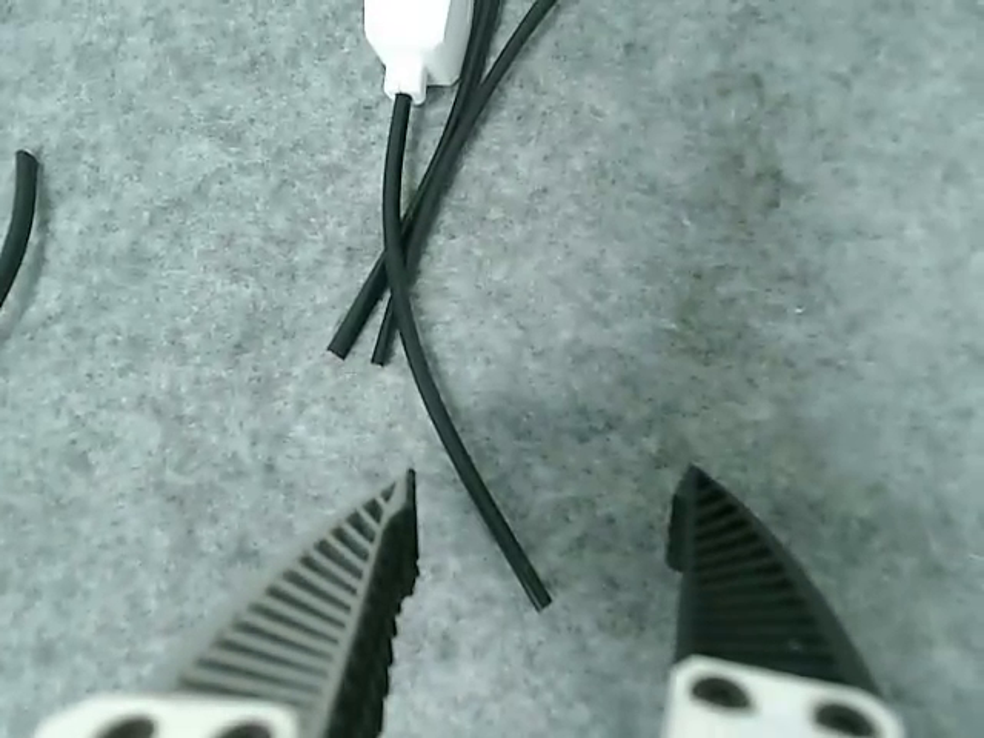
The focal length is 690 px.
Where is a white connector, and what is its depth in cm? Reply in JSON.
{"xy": [420, 39], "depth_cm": 16.0}
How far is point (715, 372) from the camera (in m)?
0.162
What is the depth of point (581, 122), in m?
0.177
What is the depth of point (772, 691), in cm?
7.4
